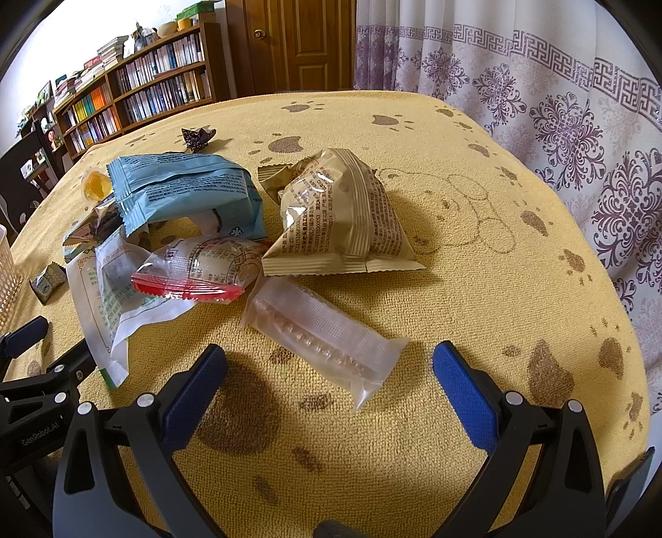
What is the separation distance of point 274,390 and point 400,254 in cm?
8.9

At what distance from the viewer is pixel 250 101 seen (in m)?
0.358

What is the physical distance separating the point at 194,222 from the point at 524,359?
7.39 inches

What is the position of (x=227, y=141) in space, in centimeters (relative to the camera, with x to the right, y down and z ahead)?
(-12.0, -15.4, 25.5)

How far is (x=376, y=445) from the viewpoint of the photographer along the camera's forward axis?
8.6 centimetres

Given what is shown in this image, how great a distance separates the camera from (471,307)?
123 mm

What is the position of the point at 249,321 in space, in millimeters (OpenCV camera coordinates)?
(-37, 23, 113)

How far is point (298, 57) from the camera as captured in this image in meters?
1.140

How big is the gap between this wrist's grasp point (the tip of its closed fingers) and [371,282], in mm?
38

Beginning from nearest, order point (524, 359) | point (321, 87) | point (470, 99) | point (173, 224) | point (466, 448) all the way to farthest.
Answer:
point (466, 448) → point (524, 359) → point (173, 224) → point (470, 99) → point (321, 87)

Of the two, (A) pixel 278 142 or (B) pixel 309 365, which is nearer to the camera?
(B) pixel 309 365

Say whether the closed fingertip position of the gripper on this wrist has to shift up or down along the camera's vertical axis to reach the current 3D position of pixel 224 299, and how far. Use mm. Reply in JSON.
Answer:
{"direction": "up", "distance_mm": 27}

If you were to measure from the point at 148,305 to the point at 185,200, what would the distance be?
2.38 inches

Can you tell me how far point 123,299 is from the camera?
0.107 meters

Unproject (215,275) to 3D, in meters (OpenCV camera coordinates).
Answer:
(-0.044, 0.001, 0.092)

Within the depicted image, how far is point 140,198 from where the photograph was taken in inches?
3.45

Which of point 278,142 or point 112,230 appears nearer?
point 112,230

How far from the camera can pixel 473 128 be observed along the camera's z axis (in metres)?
0.295

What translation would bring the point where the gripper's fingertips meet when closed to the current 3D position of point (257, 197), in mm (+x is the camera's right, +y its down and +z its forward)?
(-45, -82, 17)

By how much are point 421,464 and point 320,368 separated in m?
0.062

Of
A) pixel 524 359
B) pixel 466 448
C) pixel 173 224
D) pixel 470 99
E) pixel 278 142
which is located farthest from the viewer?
pixel 470 99

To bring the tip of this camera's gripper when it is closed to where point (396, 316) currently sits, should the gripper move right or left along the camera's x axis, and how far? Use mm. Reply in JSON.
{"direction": "right", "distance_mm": 32}

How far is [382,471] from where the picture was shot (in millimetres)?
78

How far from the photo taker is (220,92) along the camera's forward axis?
117.1cm

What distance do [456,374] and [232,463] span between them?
0.325ft

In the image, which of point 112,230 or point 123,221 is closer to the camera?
point 123,221

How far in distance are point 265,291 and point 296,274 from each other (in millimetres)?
18
